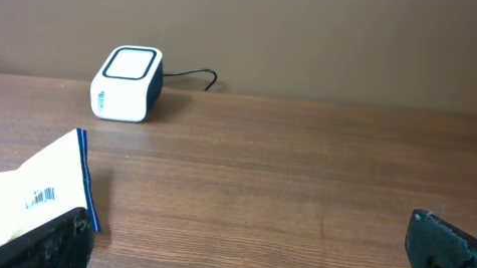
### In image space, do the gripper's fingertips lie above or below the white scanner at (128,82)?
The gripper's fingertips appear below the white scanner at (128,82) in the frame.

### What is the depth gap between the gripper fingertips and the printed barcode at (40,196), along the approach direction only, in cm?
I'd say 18.9 centimeters.

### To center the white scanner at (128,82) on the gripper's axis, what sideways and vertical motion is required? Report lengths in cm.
To line the gripper up with the white scanner at (128,82) in its own frame, it should move 18.9 centimeters to the left and 10.5 centimeters down.

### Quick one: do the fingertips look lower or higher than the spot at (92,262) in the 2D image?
In the 2D image, the fingertips appear higher than the spot at (92,262).

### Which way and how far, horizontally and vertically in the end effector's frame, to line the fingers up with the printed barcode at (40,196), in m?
It's 0.216 meters to the left and 0.152 meters down.

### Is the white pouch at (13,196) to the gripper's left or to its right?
Going by the photo, left.

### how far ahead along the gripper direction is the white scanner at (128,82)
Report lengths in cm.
Looks like 39.2 centimeters.

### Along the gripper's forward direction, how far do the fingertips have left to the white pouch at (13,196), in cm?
Around 19.5 centimeters to go.

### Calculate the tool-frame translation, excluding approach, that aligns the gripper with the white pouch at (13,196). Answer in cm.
To line the gripper up with the white pouch at (13,196) in its own frame, it should move 25.0 centimeters to the left and 15.8 centimeters down.

